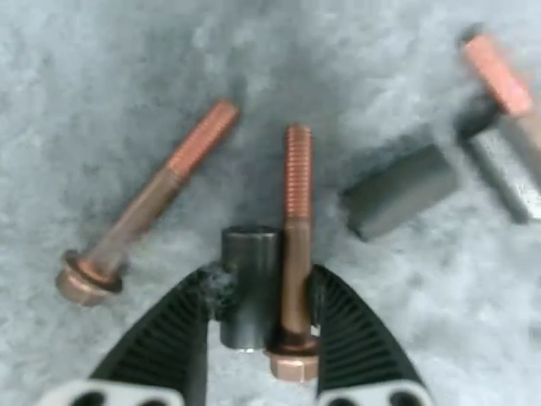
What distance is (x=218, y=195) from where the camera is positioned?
5.21 inches

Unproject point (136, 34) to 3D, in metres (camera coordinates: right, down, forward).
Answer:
(-0.048, -0.056, 0.127)

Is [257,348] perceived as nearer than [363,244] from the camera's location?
Yes

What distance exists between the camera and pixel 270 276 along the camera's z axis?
0.115 meters

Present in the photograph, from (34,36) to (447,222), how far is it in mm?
154

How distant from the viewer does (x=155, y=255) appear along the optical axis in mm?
132

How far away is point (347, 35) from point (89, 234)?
11.1 centimetres

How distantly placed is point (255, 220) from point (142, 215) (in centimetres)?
3.7

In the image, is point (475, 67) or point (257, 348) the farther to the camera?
point (475, 67)

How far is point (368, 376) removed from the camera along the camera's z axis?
0.080m

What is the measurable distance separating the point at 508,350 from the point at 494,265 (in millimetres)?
32

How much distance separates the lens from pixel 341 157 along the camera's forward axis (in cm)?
13.4

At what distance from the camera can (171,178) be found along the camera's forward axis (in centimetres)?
12.5

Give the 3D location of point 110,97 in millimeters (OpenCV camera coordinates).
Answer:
(-57, -35, 128)

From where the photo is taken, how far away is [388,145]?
0.441ft

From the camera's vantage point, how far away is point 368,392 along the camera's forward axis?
74 mm

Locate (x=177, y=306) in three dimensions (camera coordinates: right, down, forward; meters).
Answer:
(-0.027, 0.027, 0.101)

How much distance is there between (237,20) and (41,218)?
0.094m

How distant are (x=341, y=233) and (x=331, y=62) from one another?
0.059 meters

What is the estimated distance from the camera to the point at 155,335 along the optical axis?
90 millimetres
